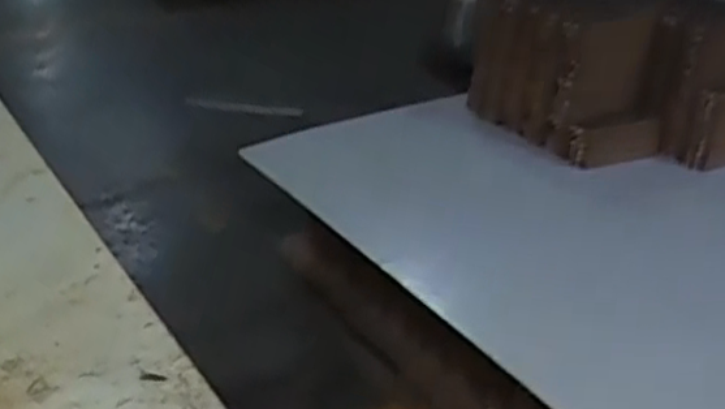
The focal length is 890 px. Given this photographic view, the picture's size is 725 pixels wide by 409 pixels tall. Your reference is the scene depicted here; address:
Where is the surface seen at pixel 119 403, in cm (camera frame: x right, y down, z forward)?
(-18.2, 14.8, 64.5)

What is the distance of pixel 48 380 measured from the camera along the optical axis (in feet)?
2.184

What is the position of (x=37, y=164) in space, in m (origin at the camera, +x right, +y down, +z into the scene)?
(-0.379, -0.047, 1.011)

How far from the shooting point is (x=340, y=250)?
198.7 cm

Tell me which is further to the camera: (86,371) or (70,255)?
(70,255)

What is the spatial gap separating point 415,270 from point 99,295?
966mm

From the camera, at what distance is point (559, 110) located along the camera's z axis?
1.581 m

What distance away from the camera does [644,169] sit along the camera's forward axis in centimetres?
171.7

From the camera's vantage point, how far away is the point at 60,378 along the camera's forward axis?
26.31 inches

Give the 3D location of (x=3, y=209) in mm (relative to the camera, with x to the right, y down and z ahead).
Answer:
(-389, 5, 935)

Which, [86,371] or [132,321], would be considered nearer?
[86,371]

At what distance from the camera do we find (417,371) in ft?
6.041

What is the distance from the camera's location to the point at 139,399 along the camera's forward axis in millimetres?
651

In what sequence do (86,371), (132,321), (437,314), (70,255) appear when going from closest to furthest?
(86,371), (132,321), (70,255), (437,314)

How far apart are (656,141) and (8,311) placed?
4.220 ft

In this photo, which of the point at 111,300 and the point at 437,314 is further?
the point at 437,314

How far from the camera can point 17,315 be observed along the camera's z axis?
730 millimetres

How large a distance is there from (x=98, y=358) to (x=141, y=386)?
46mm

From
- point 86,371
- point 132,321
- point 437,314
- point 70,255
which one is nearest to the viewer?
point 86,371

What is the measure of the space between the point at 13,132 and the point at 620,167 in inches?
44.32

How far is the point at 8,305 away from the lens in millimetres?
744

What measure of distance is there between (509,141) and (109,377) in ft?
4.552

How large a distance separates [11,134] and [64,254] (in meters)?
0.285
